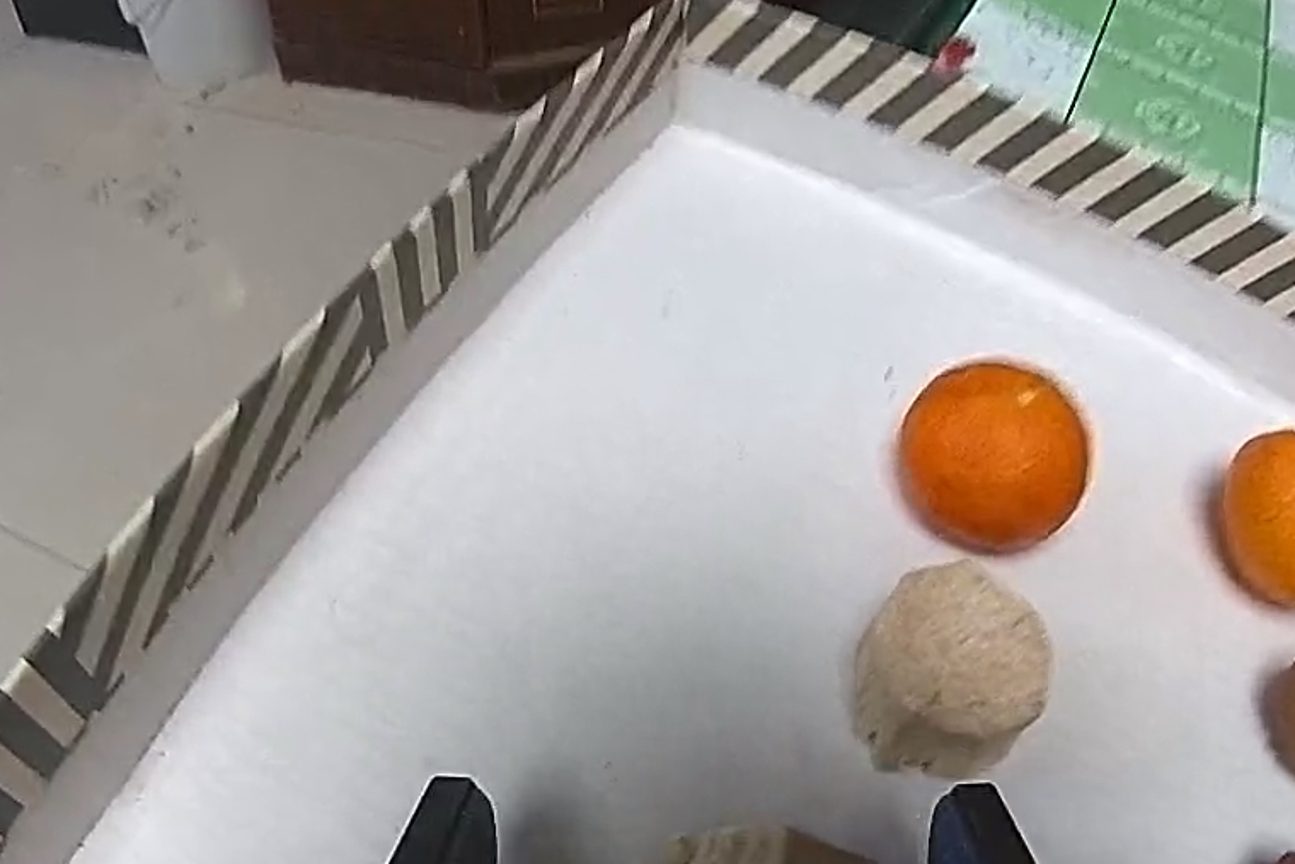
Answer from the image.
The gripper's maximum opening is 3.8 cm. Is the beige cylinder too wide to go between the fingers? no
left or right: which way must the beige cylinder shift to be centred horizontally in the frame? left
